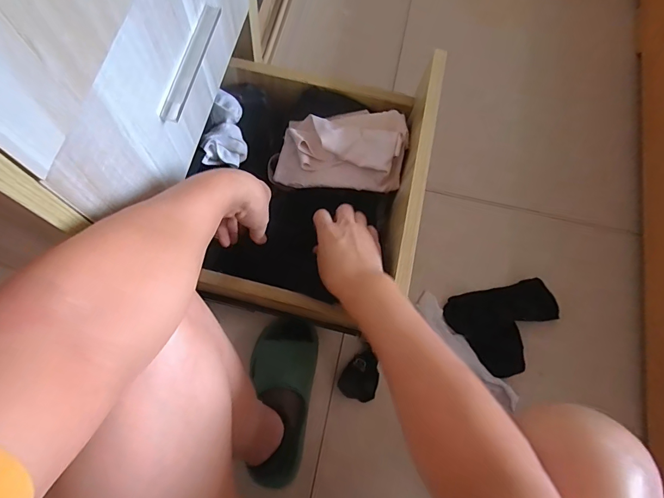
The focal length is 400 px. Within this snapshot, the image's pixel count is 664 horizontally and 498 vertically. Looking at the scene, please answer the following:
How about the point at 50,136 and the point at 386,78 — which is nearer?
the point at 50,136

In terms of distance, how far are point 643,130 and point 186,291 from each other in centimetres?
96.5

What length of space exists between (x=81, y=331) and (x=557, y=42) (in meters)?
1.123

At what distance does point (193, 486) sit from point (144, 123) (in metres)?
0.296

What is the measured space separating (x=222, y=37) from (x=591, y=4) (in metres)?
0.967

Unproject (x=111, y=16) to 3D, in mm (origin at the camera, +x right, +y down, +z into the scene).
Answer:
(-142, -150, 245)

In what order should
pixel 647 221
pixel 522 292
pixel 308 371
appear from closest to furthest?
pixel 308 371
pixel 522 292
pixel 647 221

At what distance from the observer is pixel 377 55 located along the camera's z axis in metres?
0.885

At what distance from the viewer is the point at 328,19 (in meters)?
0.896

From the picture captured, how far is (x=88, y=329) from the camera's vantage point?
20.1 cm

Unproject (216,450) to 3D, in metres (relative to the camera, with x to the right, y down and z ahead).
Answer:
(-0.095, 0.165, 0.316)

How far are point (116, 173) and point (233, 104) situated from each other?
33.3cm

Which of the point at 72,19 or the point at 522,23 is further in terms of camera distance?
the point at 522,23

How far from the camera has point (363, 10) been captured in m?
0.915

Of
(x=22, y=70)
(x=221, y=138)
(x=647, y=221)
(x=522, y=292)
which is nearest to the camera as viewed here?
(x=22, y=70)

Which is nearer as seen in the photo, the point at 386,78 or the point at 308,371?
the point at 308,371

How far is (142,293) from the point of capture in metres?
0.233

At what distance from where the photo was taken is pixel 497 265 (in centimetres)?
80.1

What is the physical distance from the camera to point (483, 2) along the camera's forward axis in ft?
3.148

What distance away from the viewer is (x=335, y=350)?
0.686 meters

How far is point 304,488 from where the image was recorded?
625 mm

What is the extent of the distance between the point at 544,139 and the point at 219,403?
32.87 inches

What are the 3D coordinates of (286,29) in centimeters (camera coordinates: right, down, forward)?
(-10.3, -48.8, 87.8)
